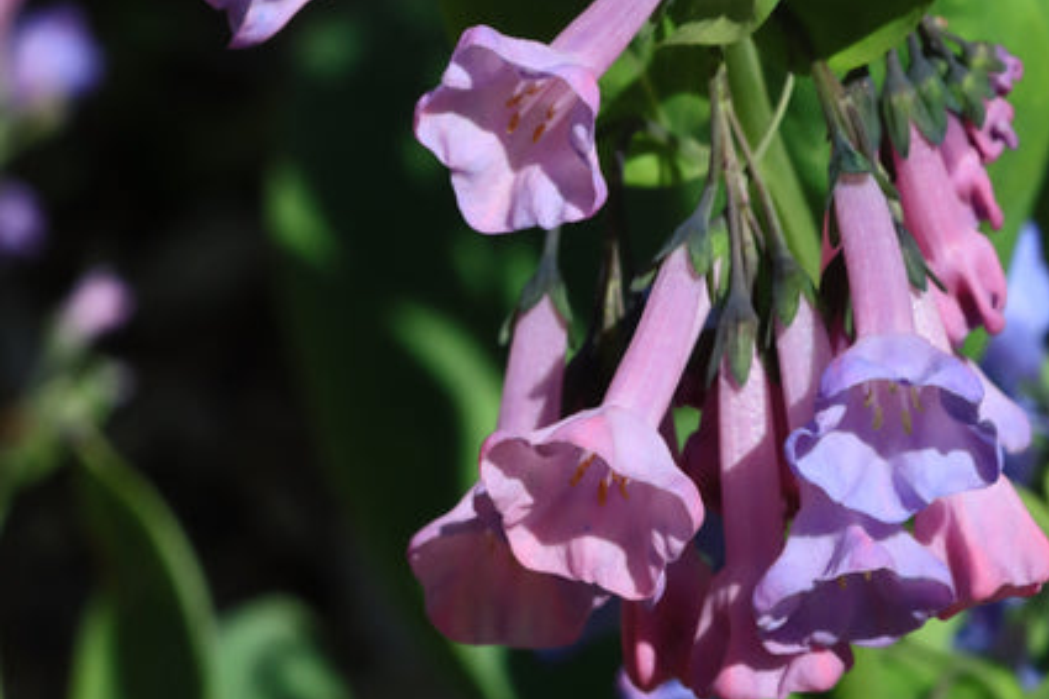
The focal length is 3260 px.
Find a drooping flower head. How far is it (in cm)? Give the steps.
Pixel: (477, 524)
Edge pixels: (487, 643), (541, 295)
Size in pixels = sqrt((541 - 487)**2 + (643 - 295)**2) = 352 px
Physical size ~ 2.6 cm
Depth = focal length * physical size / size in pixels = 3260 * 2.6 / 352 = 24.1 cm
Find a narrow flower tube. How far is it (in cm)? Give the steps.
Pixel: (610, 463)
Edge pixels: (563, 574), (692, 263)
Size in pixels = sqrt((692 - 563)**2 + (574 - 263)**2) = 337 px
Physical size ~ 2.4 cm
Depth = focal length * physical size / size in pixels = 3260 * 2.4 / 337 = 23.2 cm
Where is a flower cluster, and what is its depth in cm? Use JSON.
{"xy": [719, 349], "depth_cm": 23.9}
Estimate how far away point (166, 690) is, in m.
0.394
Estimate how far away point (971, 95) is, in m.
0.244
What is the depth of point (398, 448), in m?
0.382
